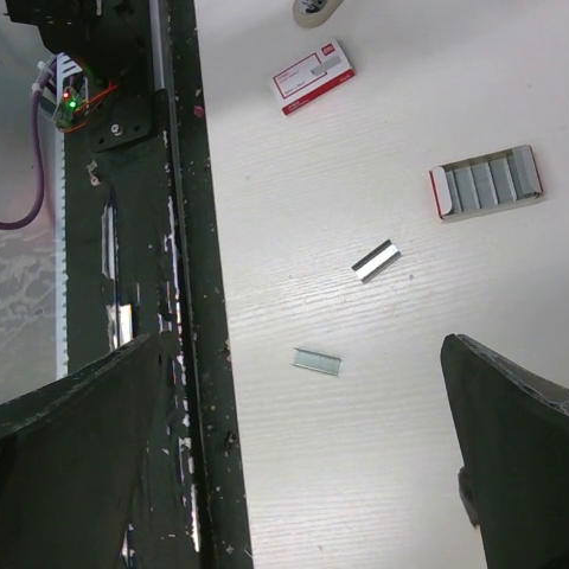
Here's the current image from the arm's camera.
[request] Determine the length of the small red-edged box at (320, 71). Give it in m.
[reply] 0.066 m
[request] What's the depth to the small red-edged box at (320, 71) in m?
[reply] 0.431 m
